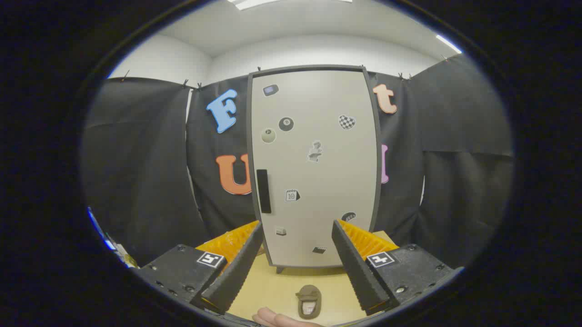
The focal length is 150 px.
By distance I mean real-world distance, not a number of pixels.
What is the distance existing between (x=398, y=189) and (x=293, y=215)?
0.848 metres

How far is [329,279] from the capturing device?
0.485 meters

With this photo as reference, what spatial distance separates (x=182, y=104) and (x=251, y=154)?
104.5 centimetres

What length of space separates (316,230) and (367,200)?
19.2cm

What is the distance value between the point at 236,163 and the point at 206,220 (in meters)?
0.663

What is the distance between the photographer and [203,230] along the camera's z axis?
3.298 feet

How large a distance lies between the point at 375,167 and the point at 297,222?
30.2 centimetres

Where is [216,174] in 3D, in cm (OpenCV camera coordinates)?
(-58.6, 4.4, 99.6)

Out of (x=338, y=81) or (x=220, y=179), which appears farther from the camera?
(x=220, y=179)

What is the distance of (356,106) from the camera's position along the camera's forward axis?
1.201 ft

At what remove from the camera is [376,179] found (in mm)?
386

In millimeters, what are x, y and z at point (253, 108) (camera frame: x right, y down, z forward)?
(-129, -212, 407)

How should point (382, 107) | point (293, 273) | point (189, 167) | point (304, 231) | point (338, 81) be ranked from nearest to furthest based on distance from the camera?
point (338, 81), point (304, 231), point (293, 273), point (382, 107), point (189, 167)

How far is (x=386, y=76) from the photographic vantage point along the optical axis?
2.455 ft

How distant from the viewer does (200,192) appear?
1015mm

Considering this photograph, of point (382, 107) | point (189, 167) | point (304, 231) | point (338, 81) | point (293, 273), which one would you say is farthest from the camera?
point (189, 167)

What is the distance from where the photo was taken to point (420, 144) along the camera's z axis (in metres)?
0.784

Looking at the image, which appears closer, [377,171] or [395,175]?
[377,171]

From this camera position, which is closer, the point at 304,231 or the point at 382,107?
the point at 304,231

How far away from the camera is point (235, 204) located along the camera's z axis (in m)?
0.994

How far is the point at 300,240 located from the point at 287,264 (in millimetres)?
167

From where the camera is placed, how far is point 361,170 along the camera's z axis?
390mm

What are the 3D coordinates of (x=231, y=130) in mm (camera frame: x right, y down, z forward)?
(-464, -326, 975)
